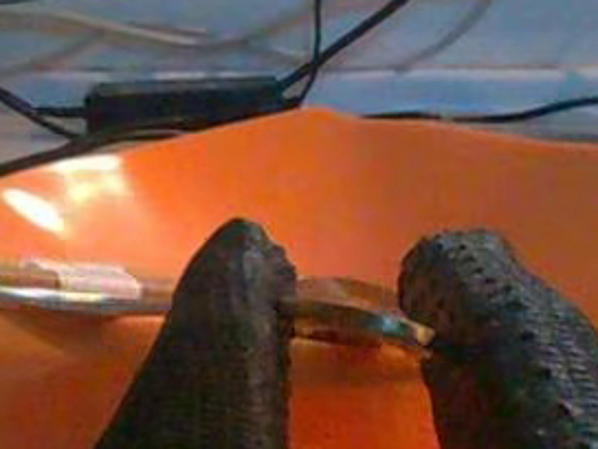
Q1. Tell me the depth offset from pixel (x=462, y=318) to pixel (x=251, y=139). Roughly is fine.
A1. 205 millimeters

Q2. Depth to pixel (x=469, y=71), please. Roughly is fine.
A2. 595 millimeters

Q3. What's the depth of pixel (x=34, y=106) in this frame? Roughly is fine.
A3. 584 millimeters

Q4. What's the depth of pixel (x=56, y=36) in this frame? Roughly is fine.
A4. 599 millimeters

Q5. Along the viewing direction, how far away is pixel (x=40, y=67)? Roughly is fine.
A5. 604 millimeters

Q6. Is pixel (x=258, y=20) nearer than 430 millimeters to the camera or not? Reply YES or NO.
A6. NO

Q7. How far would I have to move to get from pixel (x=469, y=71) to pixel (x=34, y=106) in a straight line? Roughly is fine.
A7. 289 millimeters

